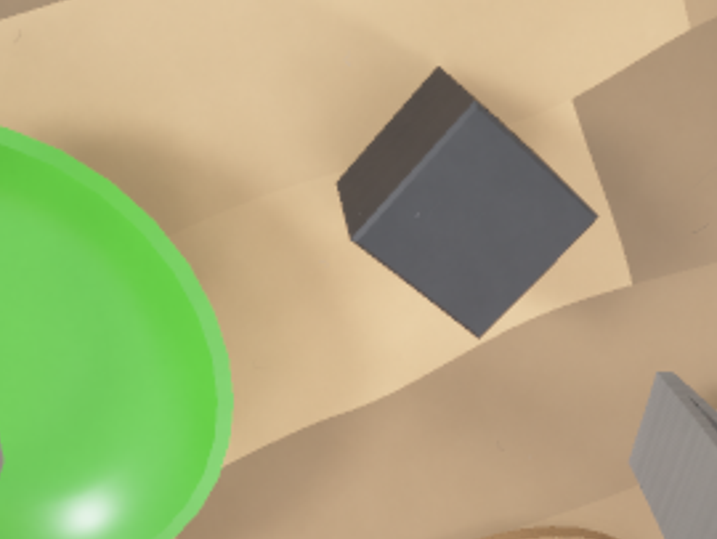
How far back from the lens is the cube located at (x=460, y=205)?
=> 0.123 m
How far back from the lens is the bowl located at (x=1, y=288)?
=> 0.147 m
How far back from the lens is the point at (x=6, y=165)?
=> 0.129 m
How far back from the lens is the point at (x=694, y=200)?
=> 0.159 m
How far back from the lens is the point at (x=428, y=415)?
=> 0.176 m
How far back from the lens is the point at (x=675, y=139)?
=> 0.153 m
